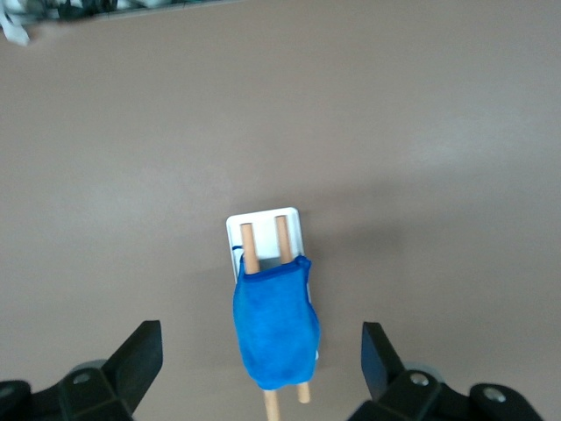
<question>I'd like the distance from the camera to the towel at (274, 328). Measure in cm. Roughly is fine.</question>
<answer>About 39 centimetres from the camera.</answer>
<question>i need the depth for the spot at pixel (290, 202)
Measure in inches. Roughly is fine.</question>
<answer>Looks like 20 inches.</answer>
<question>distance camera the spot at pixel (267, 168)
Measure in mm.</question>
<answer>That's 511 millimetres.</answer>
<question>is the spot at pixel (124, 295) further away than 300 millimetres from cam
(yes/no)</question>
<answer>yes</answer>
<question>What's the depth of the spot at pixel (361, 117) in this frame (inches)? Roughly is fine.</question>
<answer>It's about 20 inches away.</answer>
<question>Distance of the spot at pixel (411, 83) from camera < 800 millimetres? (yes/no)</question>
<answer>yes</answer>
